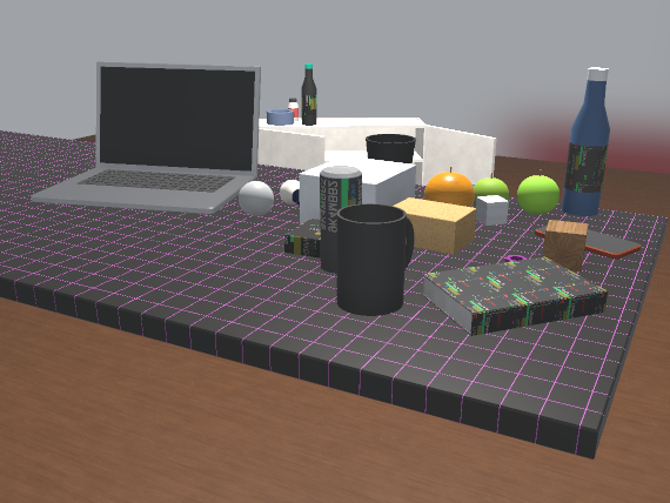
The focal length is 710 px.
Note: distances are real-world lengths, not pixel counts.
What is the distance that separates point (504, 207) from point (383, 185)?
216 mm

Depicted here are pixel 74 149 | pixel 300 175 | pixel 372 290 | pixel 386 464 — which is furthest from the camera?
pixel 386 464

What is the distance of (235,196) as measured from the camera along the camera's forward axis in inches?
49.84

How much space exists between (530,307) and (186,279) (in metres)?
0.425

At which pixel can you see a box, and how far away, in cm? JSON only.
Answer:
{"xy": [440, 225], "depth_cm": 98.8}

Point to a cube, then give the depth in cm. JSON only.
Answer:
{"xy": [565, 243], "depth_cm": 92.7}

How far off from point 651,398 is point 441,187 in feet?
4.942

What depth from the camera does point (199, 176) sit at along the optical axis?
1.357m

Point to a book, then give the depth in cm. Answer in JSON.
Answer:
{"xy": [513, 295], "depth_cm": 79.1}

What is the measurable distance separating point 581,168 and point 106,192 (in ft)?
2.633

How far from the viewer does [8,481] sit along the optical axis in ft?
6.103

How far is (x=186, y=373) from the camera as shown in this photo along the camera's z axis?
2.391 m

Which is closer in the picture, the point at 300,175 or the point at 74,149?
the point at 300,175

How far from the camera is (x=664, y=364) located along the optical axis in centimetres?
243.5

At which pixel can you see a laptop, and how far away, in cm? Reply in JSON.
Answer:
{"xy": [169, 139], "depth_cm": 139.5}

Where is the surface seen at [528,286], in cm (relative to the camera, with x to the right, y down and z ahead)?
(22.3, 4.0, 81.7)

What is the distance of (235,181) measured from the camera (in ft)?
4.357

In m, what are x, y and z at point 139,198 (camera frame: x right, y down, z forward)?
(-0.332, -0.090, 1.221)

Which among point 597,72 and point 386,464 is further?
point 386,464

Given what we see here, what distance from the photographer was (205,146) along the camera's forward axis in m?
1.382

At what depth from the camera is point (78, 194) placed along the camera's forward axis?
4.073ft
